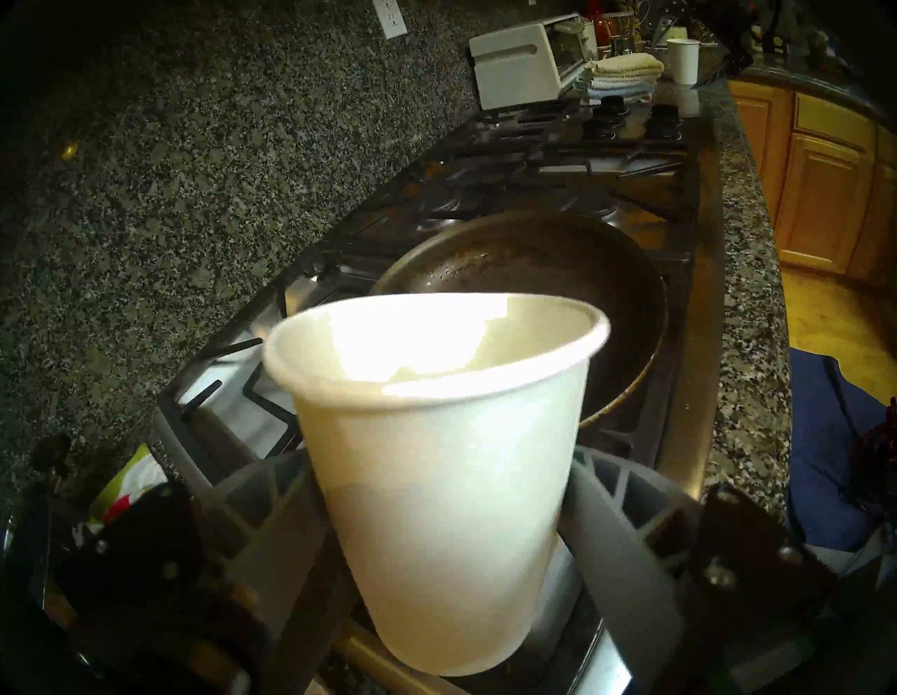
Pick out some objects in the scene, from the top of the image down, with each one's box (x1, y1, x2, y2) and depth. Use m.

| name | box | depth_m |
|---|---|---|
| white electrical outlet | [373, 0, 408, 39] | 0.559 |
| white toaster oven | [470, 13, 592, 109] | 0.702 |
| folded towel | [588, 53, 663, 78] | 0.569 |
| folded towel | [587, 74, 659, 90] | 0.600 |
| folded towel | [565, 83, 655, 103] | 0.605 |
| gas stove | [155, 97, 723, 695] | 0.371 |
| black frying pan | [372, 211, 666, 426] | 0.248 |

